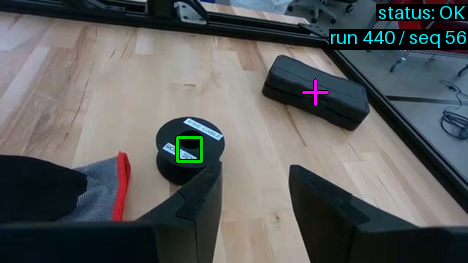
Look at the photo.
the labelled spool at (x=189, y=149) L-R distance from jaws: Left: 2 in.
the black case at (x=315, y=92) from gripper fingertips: 11 in.
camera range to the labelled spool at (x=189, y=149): 9 in.
